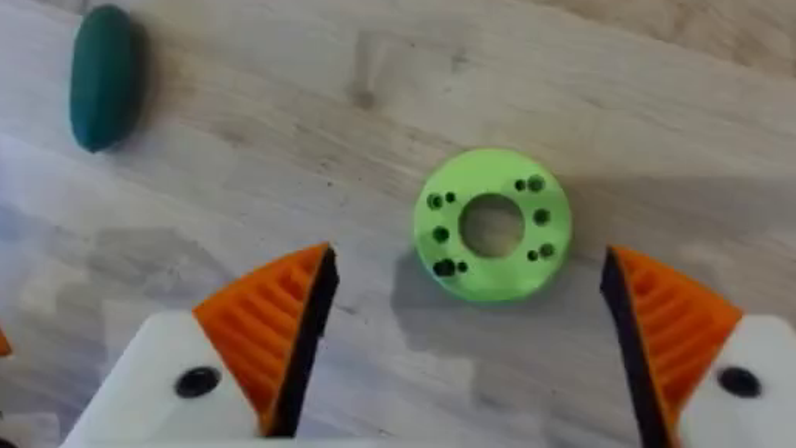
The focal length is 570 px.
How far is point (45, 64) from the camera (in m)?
0.368
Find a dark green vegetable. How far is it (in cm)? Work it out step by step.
Pixel: (108, 45)
Edges: (102, 148), (114, 6)
Span in pixels = sqrt((114 - 102)^2 + (148 - 6)^2) = 143 px
True span ≈ 8.6 cm
Distance from the camera = focal length * true span / span in pixels = 570 * 8.6 / 143 = 34.3 cm
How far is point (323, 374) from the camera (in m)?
0.350
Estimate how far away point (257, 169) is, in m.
0.352
